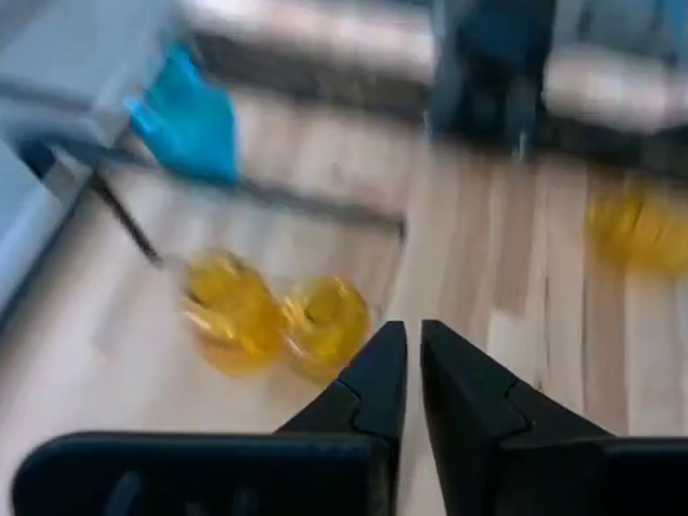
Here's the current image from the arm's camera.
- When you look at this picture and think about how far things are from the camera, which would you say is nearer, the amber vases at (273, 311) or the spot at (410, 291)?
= amber vases at (273, 311)
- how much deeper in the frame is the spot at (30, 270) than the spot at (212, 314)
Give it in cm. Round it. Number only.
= 15
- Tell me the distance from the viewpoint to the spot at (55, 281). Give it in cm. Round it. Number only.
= 45
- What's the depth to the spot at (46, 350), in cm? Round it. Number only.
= 42
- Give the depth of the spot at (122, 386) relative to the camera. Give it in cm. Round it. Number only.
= 40
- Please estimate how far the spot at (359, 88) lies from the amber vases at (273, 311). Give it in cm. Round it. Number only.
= 34
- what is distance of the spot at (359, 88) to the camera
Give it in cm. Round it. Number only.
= 55
